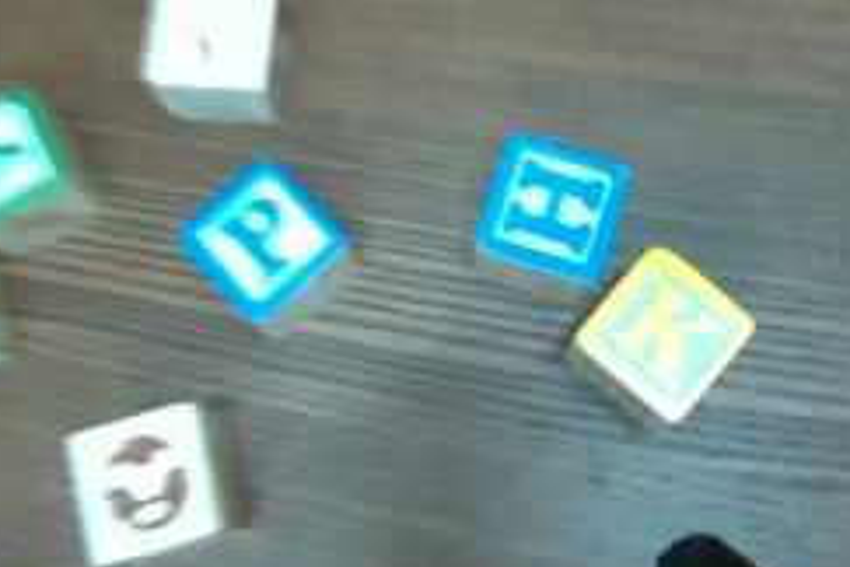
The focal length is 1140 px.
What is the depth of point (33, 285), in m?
0.306
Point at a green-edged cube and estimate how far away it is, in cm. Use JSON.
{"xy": [1, 155], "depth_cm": 28.5}
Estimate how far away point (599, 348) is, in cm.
25.5
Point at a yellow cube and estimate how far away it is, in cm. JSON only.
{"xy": [662, 334], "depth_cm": 25.5}
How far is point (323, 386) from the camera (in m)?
0.290
